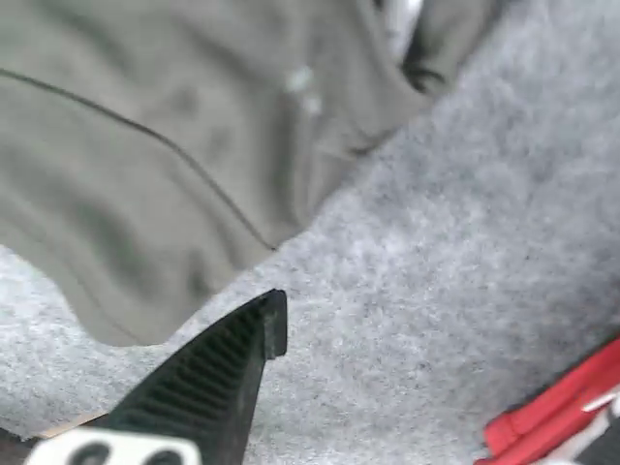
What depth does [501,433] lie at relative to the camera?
0.649ft

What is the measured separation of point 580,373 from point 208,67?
0.587 ft

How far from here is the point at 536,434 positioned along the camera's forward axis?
6.98 inches

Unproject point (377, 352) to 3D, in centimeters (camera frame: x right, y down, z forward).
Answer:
(2.5, 5.1, 18.7)

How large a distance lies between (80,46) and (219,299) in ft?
0.33

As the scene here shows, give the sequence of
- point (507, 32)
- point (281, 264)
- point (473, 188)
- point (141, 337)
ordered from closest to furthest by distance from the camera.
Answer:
point (507, 32)
point (473, 188)
point (281, 264)
point (141, 337)

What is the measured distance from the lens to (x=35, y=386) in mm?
210

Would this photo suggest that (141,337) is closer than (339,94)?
No

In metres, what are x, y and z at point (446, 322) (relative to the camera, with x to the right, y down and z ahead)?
(0.051, 0.036, 0.176)

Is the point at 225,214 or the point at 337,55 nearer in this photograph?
the point at 337,55

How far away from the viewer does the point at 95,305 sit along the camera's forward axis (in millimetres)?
182

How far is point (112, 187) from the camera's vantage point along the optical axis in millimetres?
153

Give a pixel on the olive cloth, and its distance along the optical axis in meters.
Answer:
(145, 144), 0.144 meters

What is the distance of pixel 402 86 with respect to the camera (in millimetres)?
131

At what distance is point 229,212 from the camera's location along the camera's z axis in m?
0.16

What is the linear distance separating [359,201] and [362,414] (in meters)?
0.11

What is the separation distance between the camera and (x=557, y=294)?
6.55 inches

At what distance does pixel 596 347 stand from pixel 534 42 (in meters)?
0.13
